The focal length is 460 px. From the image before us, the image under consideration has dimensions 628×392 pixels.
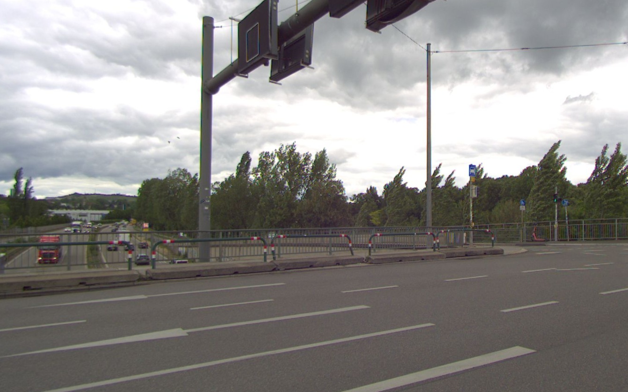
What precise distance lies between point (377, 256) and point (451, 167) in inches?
1542

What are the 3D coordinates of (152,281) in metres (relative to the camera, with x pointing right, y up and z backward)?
(-3.73, -1.93, -11.21)

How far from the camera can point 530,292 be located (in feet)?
26.5

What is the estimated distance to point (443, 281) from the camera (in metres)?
9.86

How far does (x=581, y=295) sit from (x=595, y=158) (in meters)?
25.6

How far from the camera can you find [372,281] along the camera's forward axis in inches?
398

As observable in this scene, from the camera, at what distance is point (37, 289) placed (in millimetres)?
10463

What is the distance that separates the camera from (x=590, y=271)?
10.8 metres

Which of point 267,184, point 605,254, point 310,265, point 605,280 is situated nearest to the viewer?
point 605,280

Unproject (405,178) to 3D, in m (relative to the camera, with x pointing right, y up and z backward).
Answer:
(9.86, 1.79, -48.80)

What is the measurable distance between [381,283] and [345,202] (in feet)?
161

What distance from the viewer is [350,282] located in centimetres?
1000

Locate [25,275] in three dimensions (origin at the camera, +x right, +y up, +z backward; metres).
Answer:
(-6.07, -1.63, -10.46)

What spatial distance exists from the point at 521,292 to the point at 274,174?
73074 millimetres

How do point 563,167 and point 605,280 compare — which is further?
point 563,167

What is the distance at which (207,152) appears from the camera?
1573cm

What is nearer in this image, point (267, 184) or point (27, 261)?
point (27, 261)

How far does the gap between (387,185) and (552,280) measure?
38.7 metres

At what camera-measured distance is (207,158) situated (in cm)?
1575

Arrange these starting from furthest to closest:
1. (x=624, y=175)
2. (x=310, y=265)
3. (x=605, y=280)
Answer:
(x=624, y=175)
(x=310, y=265)
(x=605, y=280)

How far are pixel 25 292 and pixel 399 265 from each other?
29.9ft

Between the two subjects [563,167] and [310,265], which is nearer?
[310,265]

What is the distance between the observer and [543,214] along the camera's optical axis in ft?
106
